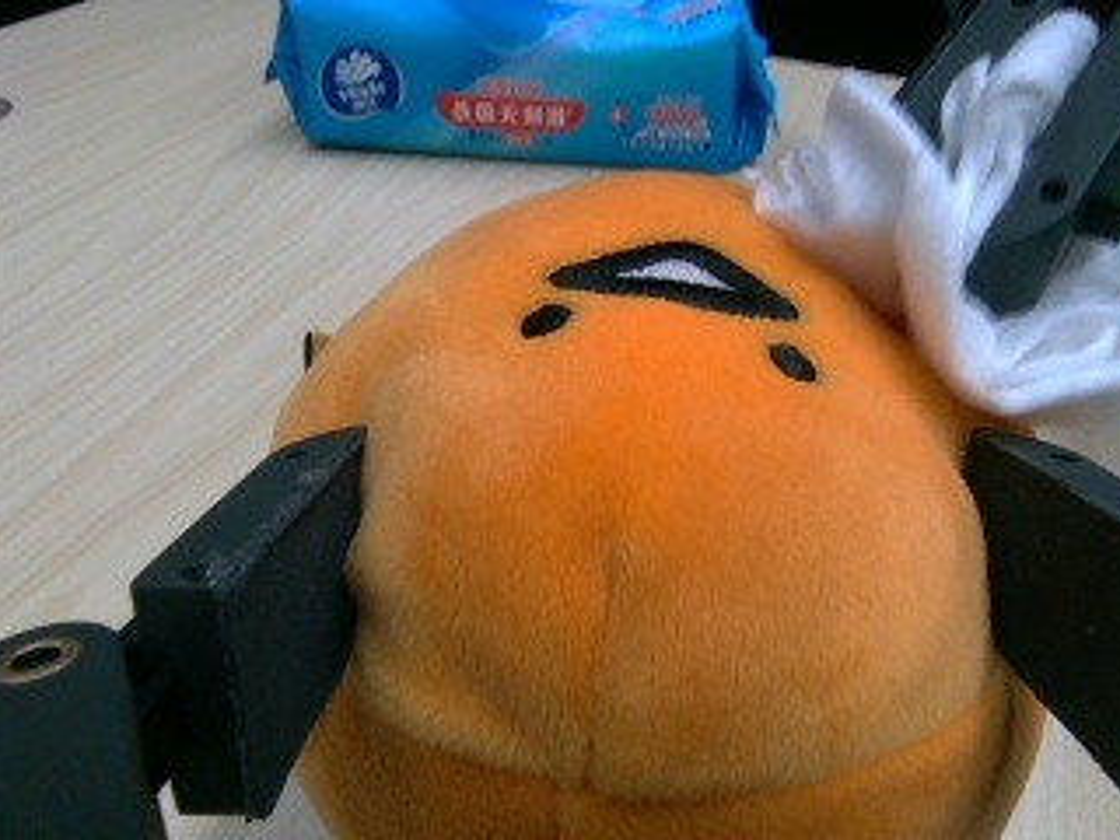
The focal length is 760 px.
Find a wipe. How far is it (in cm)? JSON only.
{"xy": [621, 82], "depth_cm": 30.1}
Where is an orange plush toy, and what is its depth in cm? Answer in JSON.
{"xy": [673, 656], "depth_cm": 6.5}
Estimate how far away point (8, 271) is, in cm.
26.2
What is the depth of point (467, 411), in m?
0.078
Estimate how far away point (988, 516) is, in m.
0.084
